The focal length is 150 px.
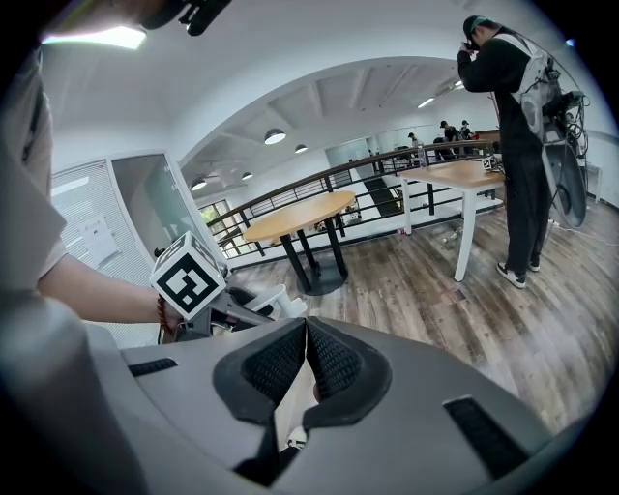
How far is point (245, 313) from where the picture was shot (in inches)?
7.56

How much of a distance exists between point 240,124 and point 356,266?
504.5 cm

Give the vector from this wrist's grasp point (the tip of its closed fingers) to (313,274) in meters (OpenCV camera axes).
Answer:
(0.063, 0.284, 1.491)

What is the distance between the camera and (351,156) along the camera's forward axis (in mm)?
6411

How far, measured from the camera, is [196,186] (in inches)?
134.89

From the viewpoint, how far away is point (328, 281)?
1.409 metres

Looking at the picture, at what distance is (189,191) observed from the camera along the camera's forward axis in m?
1.856

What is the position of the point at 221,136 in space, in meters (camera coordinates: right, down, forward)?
(-2.647, -3.232, 3.432)

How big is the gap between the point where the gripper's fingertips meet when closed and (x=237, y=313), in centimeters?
12.7

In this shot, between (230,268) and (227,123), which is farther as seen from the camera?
(230,268)

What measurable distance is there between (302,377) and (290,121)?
686.2cm

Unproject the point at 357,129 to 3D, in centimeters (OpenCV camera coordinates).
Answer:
(216.5, -511.9, 535.7)

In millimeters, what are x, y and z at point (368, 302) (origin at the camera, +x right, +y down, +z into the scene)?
(461, 455, 1048)

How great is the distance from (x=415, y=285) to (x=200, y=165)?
21.196 ft

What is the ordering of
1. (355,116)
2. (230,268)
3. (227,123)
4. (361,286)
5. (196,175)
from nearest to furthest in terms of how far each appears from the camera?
(361,286), (227,123), (230,268), (196,175), (355,116)

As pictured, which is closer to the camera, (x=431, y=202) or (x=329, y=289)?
(x=329, y=289)

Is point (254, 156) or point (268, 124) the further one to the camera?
point (254, 156)

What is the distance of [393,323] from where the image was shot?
2.677 ft

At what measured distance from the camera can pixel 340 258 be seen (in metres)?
1.365

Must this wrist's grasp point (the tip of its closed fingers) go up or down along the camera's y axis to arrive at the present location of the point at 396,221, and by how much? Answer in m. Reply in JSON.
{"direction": "up", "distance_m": 0.346}

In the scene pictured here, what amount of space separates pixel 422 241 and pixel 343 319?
1.231 m

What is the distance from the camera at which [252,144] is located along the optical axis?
495.0 centimetres

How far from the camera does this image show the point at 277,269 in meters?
2.005

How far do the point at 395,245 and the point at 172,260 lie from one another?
5.918 ft

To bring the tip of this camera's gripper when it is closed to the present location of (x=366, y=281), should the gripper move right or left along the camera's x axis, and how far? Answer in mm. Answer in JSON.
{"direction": "right", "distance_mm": 521}

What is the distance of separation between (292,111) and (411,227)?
5.343m

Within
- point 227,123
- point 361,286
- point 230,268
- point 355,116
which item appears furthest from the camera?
point 355,116
